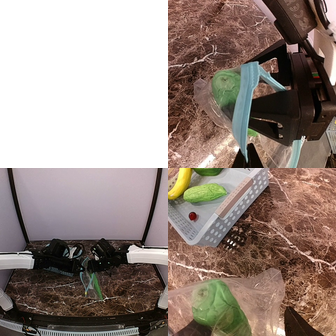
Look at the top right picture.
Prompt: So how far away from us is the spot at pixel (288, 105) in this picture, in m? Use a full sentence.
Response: The spot at pixel (288, 105) appears at a camera distance of 0.080m.

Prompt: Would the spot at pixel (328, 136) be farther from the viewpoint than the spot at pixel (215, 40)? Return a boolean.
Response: True

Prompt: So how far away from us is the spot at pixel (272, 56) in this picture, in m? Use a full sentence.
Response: The spot at pixel (272, 56) lies at roughly 0.143m from the camera.

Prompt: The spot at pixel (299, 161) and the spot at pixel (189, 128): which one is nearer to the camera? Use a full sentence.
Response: Comparing the spot at pixel (299, 161) with the spot at pixel (189, 128), the nearer to the camera is the spot at pixel (189, 128).

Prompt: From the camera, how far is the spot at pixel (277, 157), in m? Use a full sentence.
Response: Relative to the camera, the spot at pixel (277, 157) sits at a depth of 0.320m.

